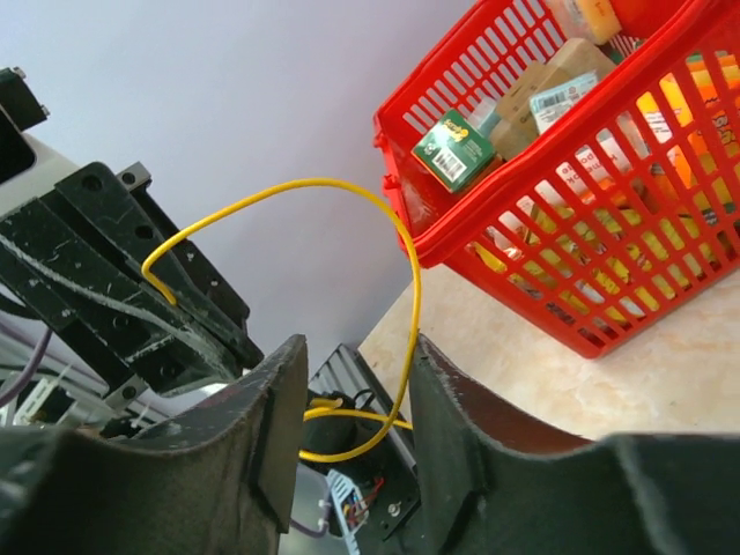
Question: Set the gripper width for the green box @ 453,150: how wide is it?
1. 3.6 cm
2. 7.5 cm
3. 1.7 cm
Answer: 2

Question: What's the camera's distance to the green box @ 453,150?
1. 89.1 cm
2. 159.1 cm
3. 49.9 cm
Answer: 3

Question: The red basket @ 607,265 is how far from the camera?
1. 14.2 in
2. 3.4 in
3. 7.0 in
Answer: 1

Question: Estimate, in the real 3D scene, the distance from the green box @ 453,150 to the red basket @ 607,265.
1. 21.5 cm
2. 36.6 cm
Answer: 1

